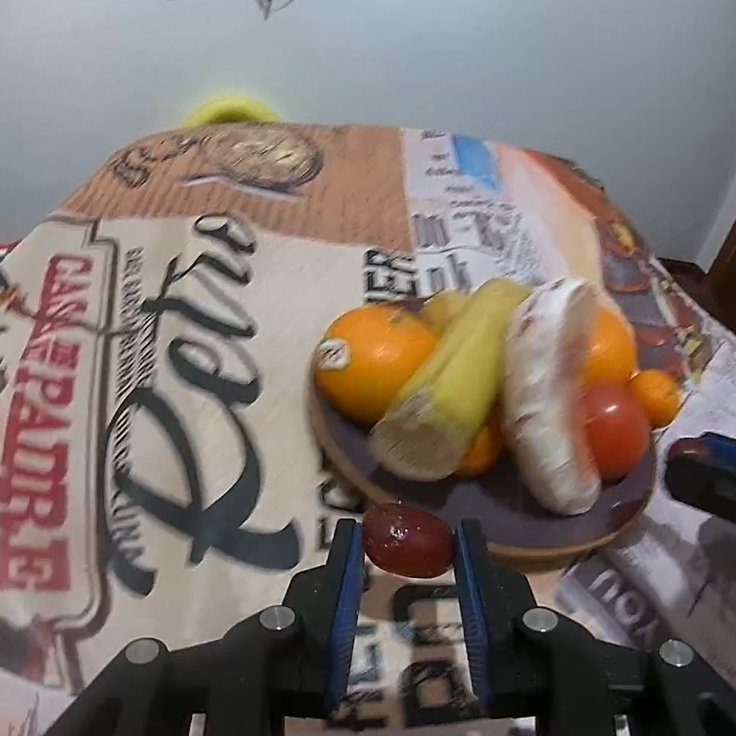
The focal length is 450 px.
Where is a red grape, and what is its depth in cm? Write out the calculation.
Location: (409, 538)
Edges: (400, 578), (414, 509)
Span in the image = sqrt((414 - 400)^2 + (578 - 509)^2) = 70 px
Real span ≈ 1.9 cm
Distance = focal length * real span / span in the image = 450 * 1.9 / 70 = 12.2 cm
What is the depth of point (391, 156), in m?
0.45
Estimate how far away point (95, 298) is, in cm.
24.3
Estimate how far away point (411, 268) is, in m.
0.34
